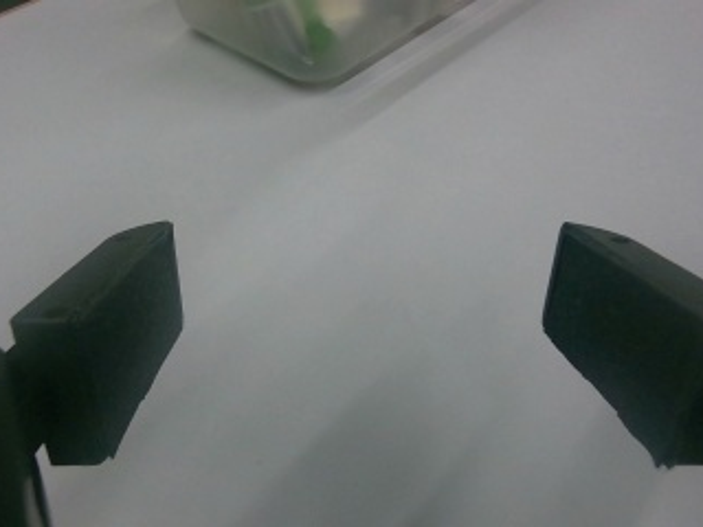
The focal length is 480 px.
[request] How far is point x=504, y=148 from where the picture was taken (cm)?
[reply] Around 20 centimeters.
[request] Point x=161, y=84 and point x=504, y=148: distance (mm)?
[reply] Around 182 millimeters.
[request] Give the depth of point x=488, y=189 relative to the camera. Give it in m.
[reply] Around 0.19 meters.
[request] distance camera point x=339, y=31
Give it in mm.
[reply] Around 217 millimeters.
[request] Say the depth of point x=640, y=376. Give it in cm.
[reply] Around 8 centimeters.
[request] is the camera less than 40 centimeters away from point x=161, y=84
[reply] Yes.
